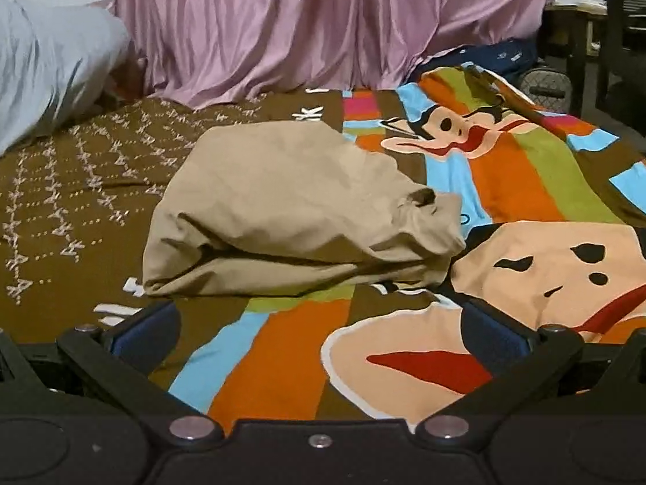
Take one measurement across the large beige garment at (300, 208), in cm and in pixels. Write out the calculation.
Actual span: about 26.7 cm
Edges: (156, 208), (460, 208)
Span in the image = 460 - 156 = 304 px
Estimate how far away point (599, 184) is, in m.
0.49
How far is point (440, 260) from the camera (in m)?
0.35
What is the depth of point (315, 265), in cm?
34.7
